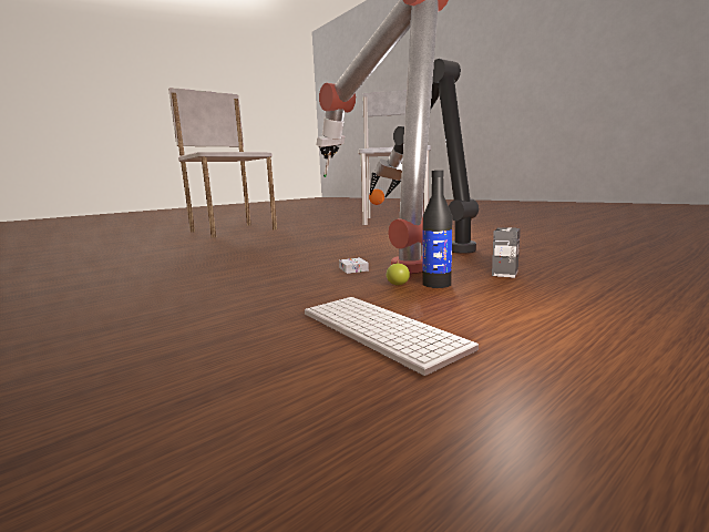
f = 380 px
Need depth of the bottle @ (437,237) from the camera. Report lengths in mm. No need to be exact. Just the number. 973
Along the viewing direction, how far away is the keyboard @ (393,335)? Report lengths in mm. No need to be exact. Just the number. 676
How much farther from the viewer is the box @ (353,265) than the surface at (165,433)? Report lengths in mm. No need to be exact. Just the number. 738
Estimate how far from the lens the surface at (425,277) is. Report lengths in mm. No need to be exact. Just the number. 1016
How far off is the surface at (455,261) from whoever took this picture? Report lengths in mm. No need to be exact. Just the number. 1305
